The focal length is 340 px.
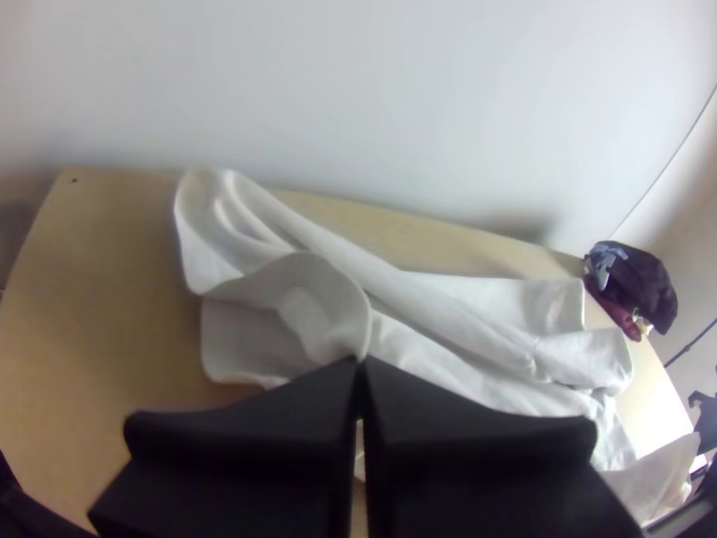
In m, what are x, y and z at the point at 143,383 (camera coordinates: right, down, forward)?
(-0.146, 0.077, 0.192)

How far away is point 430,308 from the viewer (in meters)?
0.32

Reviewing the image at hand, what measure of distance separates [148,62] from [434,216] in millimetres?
583

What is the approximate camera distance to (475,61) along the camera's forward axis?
1.454 feet

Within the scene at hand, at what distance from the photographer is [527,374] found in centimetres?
32.8

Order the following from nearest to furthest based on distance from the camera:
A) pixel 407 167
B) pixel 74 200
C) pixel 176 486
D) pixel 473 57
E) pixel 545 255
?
1. pixel 176 486
2. pixel 74 200
3. pixel 473 57
4. pixel 407 167
5. pixel 545 255

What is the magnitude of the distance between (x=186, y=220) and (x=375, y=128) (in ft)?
1.10

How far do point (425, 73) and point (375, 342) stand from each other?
397 mm

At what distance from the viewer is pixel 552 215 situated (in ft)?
2.71

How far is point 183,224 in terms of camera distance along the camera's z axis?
26.8 cm

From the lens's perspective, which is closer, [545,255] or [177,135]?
[177,135]

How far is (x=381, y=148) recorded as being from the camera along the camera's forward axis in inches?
20.85

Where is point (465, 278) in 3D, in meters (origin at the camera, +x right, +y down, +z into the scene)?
(0.139, 0.012, 0.433)

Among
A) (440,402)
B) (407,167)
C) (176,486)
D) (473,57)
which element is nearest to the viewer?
(176,486)

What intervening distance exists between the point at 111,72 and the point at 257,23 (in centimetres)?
19.6

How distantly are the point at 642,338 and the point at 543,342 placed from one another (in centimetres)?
65.0

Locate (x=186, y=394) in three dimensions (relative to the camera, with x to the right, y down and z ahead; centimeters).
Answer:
(-11.7, 8.5, 20.2)

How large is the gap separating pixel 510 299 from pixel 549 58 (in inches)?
17.24

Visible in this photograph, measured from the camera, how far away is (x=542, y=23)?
0.40 m

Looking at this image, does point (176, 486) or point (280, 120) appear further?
point (280, 120)

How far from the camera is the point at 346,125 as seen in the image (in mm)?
478

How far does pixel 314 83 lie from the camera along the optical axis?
0.41 meters

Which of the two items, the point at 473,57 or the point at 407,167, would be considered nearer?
the point at 473,57
